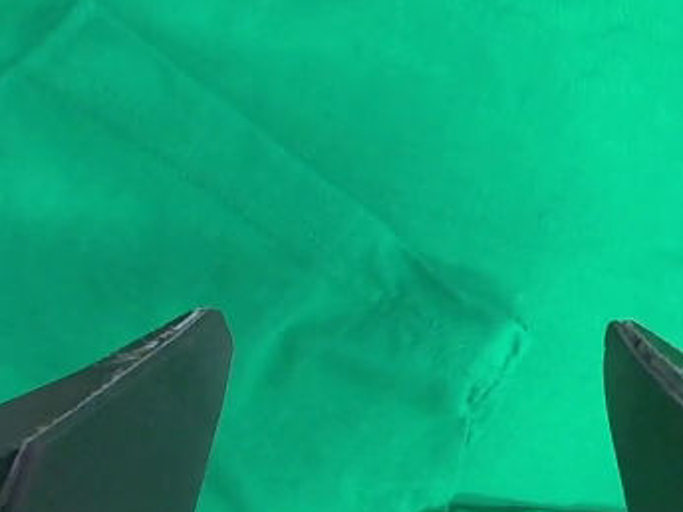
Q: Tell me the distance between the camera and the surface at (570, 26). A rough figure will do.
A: 22cm.
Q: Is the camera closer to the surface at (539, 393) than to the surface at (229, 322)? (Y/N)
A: N.
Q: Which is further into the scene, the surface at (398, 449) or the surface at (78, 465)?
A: The surface at (398, 449).
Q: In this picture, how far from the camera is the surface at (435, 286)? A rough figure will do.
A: 23cm.
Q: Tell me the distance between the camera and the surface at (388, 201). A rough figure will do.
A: 22cm.
